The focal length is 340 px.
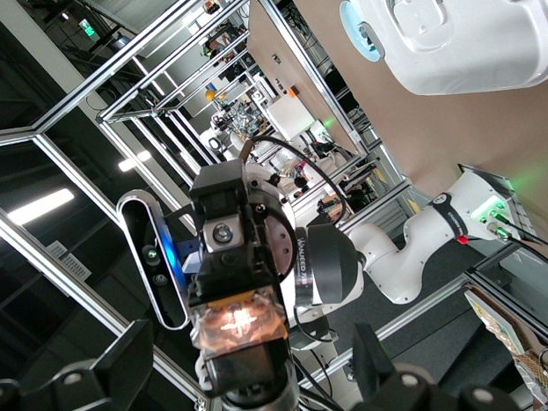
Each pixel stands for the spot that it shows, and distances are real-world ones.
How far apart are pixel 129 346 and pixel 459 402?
4.40 inches

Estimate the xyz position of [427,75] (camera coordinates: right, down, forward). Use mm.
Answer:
(227, -192, 496)

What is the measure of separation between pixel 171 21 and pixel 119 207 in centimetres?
131.9

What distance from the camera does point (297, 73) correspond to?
2.310 m

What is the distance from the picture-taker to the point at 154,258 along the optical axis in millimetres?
276

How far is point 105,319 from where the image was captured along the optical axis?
1066 mm

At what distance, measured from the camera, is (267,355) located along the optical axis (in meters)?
0.146

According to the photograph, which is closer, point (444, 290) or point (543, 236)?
point (543, 236)

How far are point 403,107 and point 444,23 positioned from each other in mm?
732

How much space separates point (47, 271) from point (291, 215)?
0.969 m

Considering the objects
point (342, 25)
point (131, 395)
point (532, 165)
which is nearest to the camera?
point (131, 395)

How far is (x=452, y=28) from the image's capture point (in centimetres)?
38.2

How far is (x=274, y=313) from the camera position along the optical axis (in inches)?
5.81

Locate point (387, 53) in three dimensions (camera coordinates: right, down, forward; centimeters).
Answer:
(18.8, -25.1, 55.7)

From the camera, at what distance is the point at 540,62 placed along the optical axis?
310 mm

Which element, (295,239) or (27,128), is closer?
(295,239)

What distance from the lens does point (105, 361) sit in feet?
0.382

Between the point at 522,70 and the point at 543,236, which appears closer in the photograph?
the point at 522,70

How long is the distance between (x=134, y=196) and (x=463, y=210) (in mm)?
843

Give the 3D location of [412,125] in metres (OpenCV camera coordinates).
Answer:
(0.453, -0.262, 1.105)

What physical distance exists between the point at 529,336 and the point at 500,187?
41.82 inches

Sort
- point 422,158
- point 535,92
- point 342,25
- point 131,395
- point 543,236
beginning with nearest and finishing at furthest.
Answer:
point 131,395 → point 535,92 → point 543,236 → point 342,25 → point 422,158

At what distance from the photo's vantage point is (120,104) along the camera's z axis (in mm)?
1992
